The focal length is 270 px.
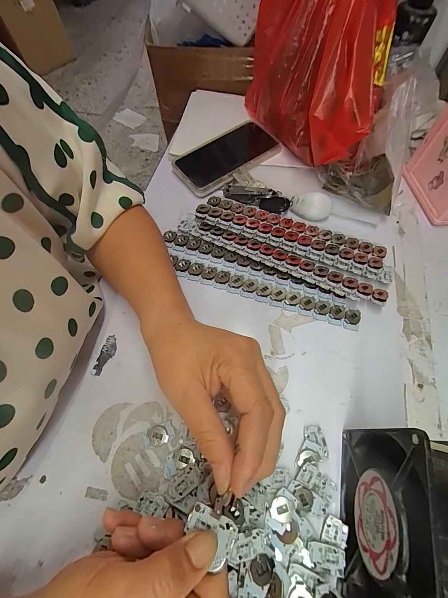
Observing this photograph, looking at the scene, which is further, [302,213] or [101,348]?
[302,213]

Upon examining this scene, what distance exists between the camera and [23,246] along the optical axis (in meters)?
0.191

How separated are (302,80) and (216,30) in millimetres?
266

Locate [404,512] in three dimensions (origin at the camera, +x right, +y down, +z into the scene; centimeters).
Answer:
(11.2, 13.2, 16.6)

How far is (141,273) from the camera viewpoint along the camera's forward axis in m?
0.250

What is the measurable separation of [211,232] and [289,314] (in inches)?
5.92

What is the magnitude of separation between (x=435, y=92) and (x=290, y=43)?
202 millimetres

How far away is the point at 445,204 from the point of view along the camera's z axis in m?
0.353

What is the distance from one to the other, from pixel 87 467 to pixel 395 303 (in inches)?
14.81

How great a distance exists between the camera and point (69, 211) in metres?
0.256

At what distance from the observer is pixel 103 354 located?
29.8cm

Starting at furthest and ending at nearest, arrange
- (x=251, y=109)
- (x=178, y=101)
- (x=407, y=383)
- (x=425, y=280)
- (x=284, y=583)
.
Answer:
(x=178, y=101), (x=251, y=109), (x=425, y=280), (x=407, y=383), (x=284, y=583)

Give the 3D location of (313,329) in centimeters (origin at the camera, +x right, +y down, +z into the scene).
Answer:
(10.5, 3.5, 31.3)

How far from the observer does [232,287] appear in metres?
0.332

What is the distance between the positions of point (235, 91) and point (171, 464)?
2.083 feet

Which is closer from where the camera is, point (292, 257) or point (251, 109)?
point (292, 257)

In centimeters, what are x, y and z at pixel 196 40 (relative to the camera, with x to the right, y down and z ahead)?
(-5.2, -50.0, 51.7)

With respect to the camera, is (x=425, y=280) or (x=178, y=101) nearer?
(x=425, y=280)

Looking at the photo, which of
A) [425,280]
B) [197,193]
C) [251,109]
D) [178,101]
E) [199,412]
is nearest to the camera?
[199,412]

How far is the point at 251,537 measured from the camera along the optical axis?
0.209 m

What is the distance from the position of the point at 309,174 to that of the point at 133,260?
1.003 ft

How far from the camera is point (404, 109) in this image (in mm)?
329

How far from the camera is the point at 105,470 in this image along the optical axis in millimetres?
249
